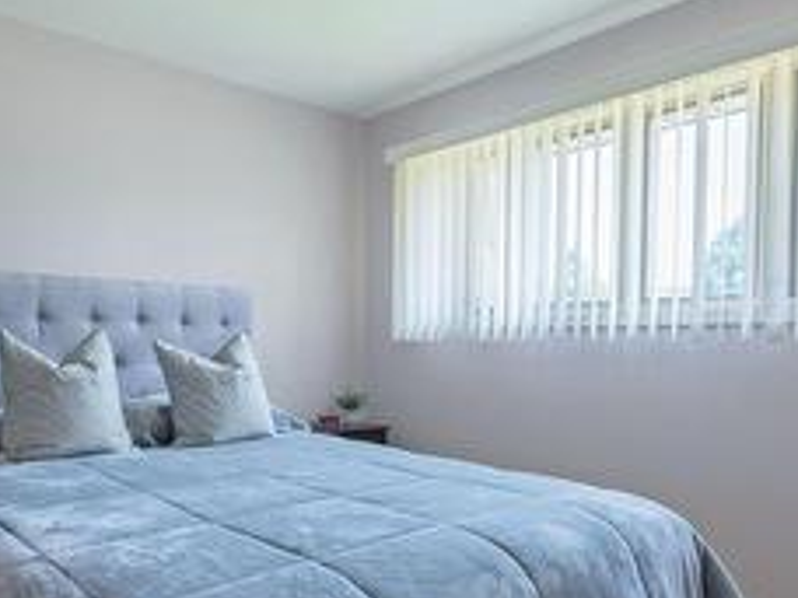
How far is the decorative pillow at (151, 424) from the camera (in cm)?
263.1
